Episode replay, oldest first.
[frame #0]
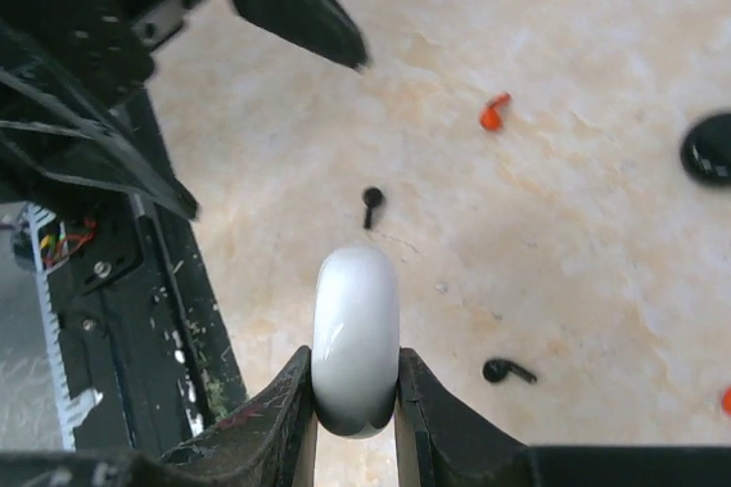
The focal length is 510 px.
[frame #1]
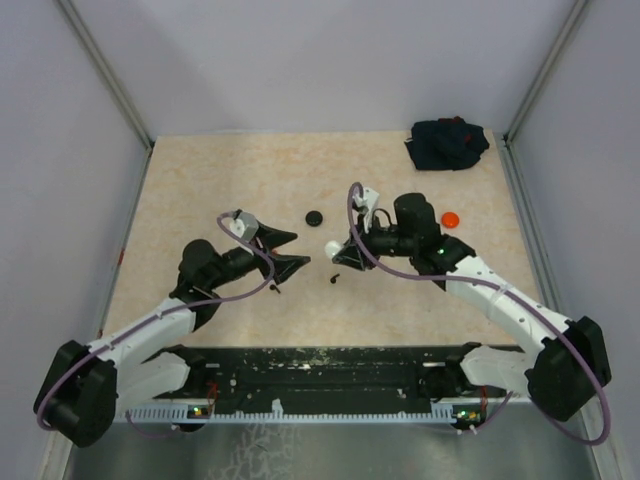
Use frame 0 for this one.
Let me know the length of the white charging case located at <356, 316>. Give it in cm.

4.6 cm.

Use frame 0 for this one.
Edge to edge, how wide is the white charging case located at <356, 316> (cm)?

1.9 cm.

